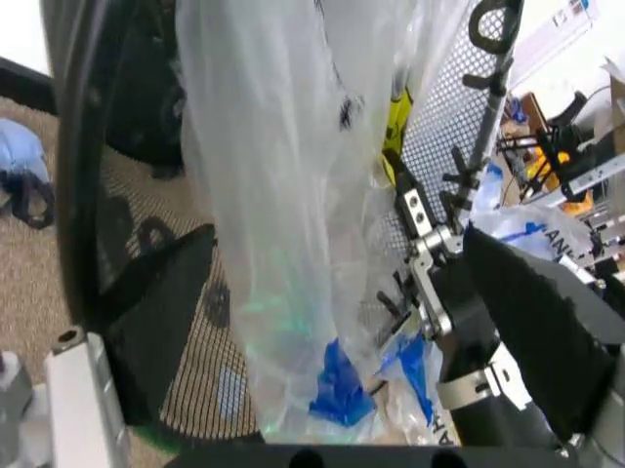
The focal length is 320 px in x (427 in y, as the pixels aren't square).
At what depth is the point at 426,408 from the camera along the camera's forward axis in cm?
68.2

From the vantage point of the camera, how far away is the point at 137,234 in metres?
0.489

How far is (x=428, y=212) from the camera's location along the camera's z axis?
0.235 metres

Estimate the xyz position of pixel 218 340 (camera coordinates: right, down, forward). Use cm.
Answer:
(-15.4, 13.1, 52.9)

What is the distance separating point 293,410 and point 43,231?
422 millimetres

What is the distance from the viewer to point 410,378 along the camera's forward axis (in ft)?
2.317

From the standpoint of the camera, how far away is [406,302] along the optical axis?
235 mm

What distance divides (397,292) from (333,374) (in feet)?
0.282

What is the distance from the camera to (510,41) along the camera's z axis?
183 millimetres

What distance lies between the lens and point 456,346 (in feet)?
0.636

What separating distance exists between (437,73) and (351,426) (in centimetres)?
17.6

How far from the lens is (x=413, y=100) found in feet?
0.737

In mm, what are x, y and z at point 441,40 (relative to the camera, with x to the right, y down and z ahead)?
(83, -93, 199)

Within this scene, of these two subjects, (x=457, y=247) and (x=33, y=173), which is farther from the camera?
(x=33, y=173)

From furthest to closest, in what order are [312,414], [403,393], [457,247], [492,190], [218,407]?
[492,190] > [403,393] > [218,407] > [457,247] > [312,414]

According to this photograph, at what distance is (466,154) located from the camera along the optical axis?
21.9 cm

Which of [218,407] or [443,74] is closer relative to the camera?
[443,74]

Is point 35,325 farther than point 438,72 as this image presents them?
Yes

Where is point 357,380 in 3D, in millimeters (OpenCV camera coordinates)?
(28, 64, 186)

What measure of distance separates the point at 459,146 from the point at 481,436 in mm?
142

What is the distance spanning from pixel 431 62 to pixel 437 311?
0.400ft

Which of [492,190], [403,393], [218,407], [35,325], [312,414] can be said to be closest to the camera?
[312,414]
